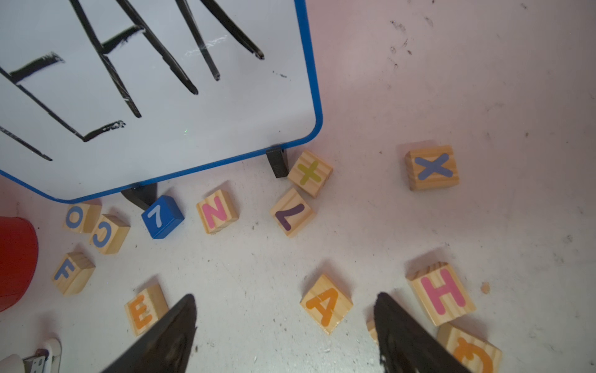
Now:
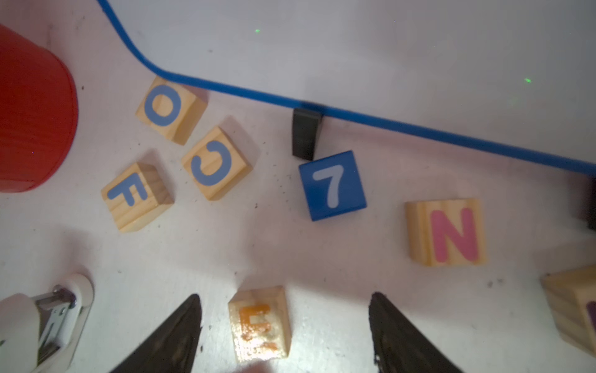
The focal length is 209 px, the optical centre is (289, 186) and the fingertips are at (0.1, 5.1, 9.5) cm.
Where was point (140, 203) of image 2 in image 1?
[71, 273]
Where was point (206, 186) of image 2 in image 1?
[101, 247]
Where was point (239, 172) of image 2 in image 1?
[116, 232]
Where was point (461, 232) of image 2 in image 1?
[217, 209]
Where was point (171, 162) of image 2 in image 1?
[88, 245]
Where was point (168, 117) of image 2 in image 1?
[78, 221]
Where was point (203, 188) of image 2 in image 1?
[100, 249]
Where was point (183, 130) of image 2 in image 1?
[88, 224]
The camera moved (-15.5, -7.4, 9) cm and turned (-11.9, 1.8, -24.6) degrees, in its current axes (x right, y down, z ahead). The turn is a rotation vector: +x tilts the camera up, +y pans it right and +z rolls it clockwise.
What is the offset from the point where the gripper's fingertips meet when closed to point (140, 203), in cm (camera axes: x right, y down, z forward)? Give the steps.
Same point in image 1: (71, 273)
Lens distortion: small
Corrected for the turn = (71, 273) rotated by (11.9, -1.8, 24.6) degrees = (53, 130)
Parallax in x = 53 − 140 = -87 px
Pixels from centre = 53 − 289 = -236 px
Depth = (focal length × move right − pixels from centre × move ahead) ÷ parallax = (209 × (-15.5) − (-236) × 9) ÷ (-87) = (-3239.5 − (-2124)) ÷ (-87) = -1115.5 ÷ (-87) = 12.8 cm
Right of the camera = (x − centre x) × depth ÷ focal length = (140 − 289) × 12.8 ÷ 209 = -9.1 cm
Down from the camera = (y − centre y) × depth ÷ focal length = (203 − 186) × 12.8 ÷ 209 = 1.0 cm
Offset = (right, down, depth) − fingertips = (-9.1, 1.0, 12.8) − (0.1, 5.1, 9.5) = (-9.2, -4.1, 3.3) cm
Would the fingertips close on that exact spot? no
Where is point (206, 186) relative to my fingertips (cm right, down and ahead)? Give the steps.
Same point in image 1: (101, 247)
Lens distortion: small
Corrected for the turn = (101, 247) rotated by (11.9, -1.8, 24.6) degrees = (89, 118)
Parallax in x = 89 − 206 = -117 px
Pixels from centre = 89 − 289 = -200 px
Depth = (focal length × move right − pixels from centre × move ahead) ÷ parallax = (209 × (-15.5) − (-200) × 9) ÷ (-117) = (-3239.5 − (-1800)) ÷ (-117) = -1439.5 ÷ (-117) = 12.3 cm
Right of the camera = (x − centre x) × depth ÷ focal length = (206 − 289) × 12.3 ÷ 209 = -4.9 cm
Down from the camera = (y − centre y) × depth ÷ focal length = (186 − 186) × 12.3 ÷ 209 = 0.0 cm
Offset = (right, down, depth) − fingertips = (-4.9, 0.0, 12.3) − (0.1, 5.1, 9.5) = (-5.0, -5.1, 2.8) cm
Would the fingertips close on that exact spot? no
